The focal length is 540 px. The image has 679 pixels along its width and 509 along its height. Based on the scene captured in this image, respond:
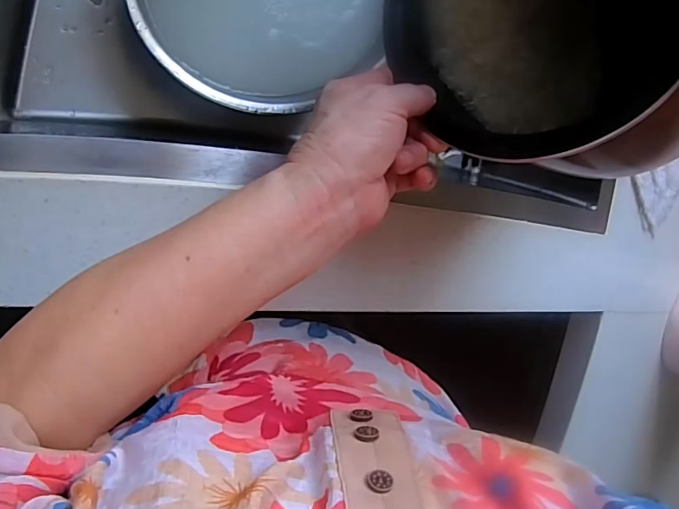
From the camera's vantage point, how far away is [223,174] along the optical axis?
0.333 m

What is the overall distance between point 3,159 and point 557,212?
1.467 feet

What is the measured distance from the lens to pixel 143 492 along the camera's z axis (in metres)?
0.177

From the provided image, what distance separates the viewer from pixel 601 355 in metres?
0.543

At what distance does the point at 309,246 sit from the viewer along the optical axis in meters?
0.258

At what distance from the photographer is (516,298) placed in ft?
1.531

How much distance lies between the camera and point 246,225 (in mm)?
240

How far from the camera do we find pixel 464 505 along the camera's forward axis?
0.655 feet

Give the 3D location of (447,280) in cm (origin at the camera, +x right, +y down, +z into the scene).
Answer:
(8.7, 2.0, 42.7)

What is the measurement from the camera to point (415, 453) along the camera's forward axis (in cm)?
22.4

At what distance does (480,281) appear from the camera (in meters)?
0.442

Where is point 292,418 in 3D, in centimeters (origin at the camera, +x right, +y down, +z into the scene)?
(-2.5, 8.6, 27.1)

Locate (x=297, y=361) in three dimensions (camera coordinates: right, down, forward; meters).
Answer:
(-0.027, 0.068, 0.337)

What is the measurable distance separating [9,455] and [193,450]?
0.078m
